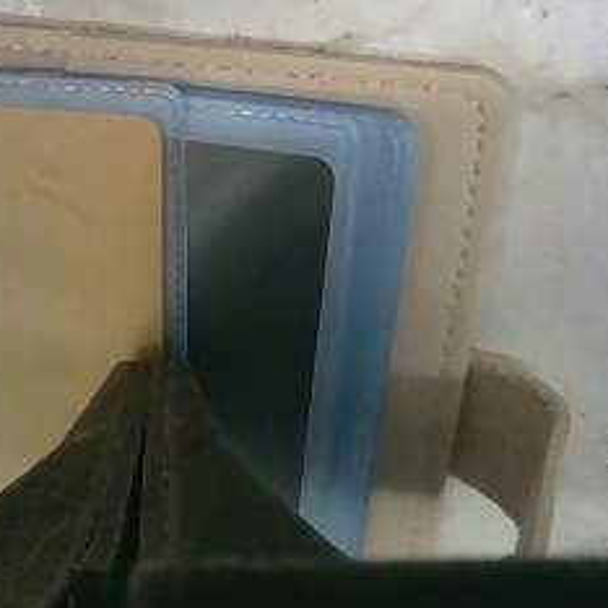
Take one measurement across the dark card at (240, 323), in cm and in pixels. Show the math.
True span ≈ 1.8 cm
Edge pixels: (188, 318), (318, 331)
Span in the image = √((318 − 188)² + (331 − 318)²) = 131 px
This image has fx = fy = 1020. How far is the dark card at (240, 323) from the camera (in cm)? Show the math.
Distance = focal length × true span ÷ span in the image = 1020 × 1.8 ÷ 131 = 14.0 cm
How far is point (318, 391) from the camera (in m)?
0.15
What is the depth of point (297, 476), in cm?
15.4
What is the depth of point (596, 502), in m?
0.15
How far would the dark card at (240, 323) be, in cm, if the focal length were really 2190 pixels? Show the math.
Distance = focal length × true span ÷ span in the image = 2190 × 1.8 ÷ 131 = 30.1 cm
